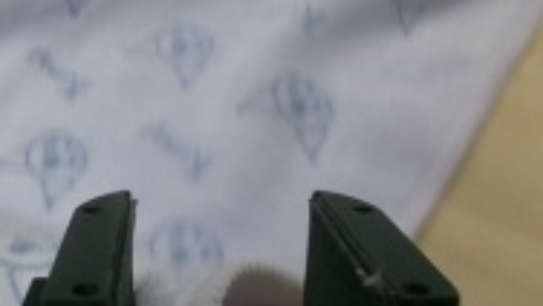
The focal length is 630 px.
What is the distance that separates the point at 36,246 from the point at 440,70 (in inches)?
5.39

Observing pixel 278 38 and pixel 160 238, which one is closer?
pixel 160 238

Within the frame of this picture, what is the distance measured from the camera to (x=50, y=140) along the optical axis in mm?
196

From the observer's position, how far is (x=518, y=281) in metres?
0.174

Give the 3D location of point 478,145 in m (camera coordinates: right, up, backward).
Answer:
(0.060, 0.002, -0.201)

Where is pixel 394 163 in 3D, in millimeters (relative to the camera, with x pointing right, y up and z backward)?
(35, -3, -191)

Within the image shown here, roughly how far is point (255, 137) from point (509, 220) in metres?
0.074

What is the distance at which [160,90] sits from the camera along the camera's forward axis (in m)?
0.205

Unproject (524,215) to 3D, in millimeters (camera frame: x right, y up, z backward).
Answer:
(69, -18, -186)

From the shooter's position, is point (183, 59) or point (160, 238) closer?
point (160, 238)

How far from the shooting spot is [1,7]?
22.8 cm

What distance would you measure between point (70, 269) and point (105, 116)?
0.129 metres

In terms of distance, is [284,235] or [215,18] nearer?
[284,235]

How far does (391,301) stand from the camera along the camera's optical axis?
0.076 metres

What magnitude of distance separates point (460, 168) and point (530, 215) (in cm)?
2.2

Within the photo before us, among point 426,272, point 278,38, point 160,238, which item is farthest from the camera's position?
point 278,38

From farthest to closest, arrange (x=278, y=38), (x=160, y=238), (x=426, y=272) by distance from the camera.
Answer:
1. (x=278, y=38)
2. (x=160, y=238)
3. (x=426, y=272)

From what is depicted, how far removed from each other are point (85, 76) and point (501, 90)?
13.5cm

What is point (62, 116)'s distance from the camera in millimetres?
201

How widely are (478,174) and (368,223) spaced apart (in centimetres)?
10.9

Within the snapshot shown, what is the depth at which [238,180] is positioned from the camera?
18.2 cm

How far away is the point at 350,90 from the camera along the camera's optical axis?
204 millimetres

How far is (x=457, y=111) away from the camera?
0.672 feet
